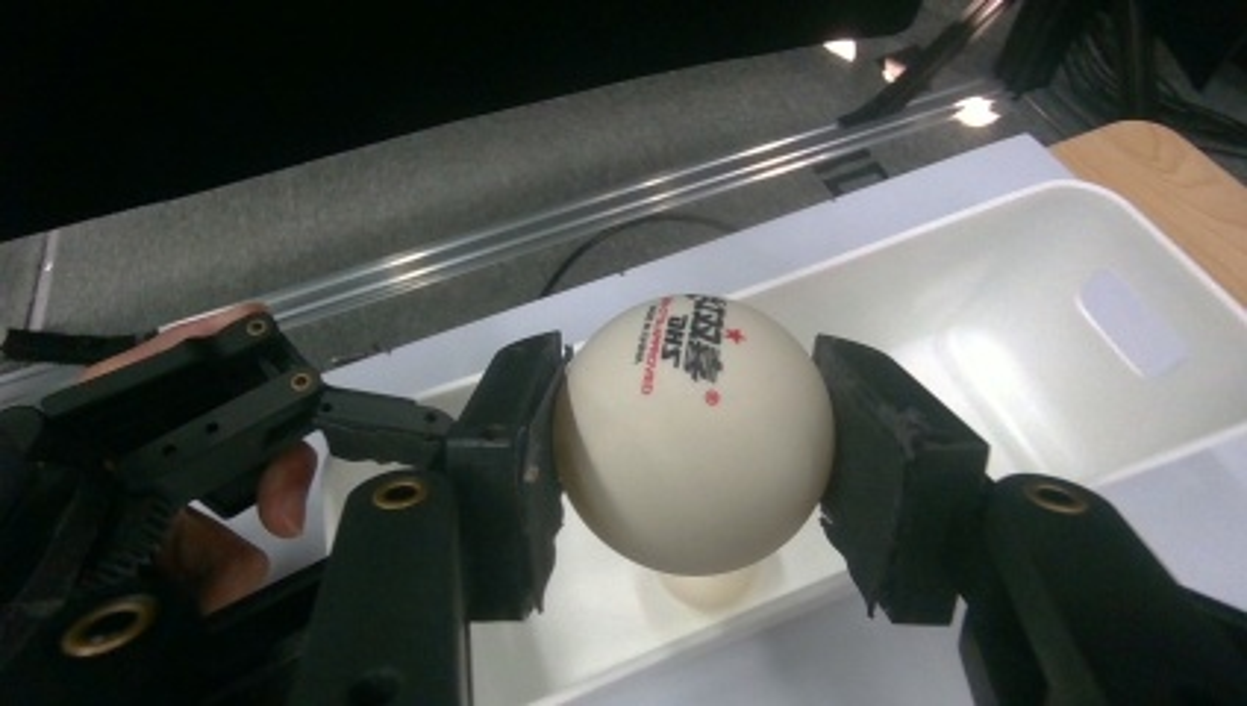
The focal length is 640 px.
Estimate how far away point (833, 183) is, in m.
1.223
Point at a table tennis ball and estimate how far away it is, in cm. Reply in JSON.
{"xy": [695, 430], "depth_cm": 7.9}
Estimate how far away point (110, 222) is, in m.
1.360
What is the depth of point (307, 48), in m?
1.003
